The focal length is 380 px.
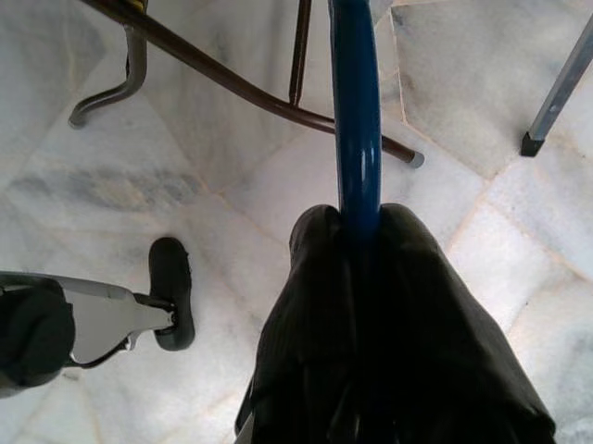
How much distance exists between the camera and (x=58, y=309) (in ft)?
1.042

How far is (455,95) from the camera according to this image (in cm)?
60.5

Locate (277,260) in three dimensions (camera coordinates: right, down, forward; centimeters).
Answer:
(-3.2, 7.3, 62.5)

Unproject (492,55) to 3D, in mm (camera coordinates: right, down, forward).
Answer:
(316, -260, 600)

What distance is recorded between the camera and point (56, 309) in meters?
0.316

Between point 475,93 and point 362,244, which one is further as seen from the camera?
point 475,93

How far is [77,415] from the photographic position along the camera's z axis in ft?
2.135

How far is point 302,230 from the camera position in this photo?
8.2 cm

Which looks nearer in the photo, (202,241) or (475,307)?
(475,307)

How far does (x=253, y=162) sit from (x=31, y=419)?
60.3 centimetres

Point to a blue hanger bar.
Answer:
(354, 111)

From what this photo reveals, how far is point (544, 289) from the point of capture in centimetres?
59.1

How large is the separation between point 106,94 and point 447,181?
1.744 feet

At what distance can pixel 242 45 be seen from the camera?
24.71 inches

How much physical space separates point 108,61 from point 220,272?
0.416 metres

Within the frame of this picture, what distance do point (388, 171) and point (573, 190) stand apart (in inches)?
11.37

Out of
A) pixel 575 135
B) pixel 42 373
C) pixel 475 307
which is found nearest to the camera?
pixel 475 307

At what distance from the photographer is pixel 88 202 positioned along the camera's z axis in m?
0.653
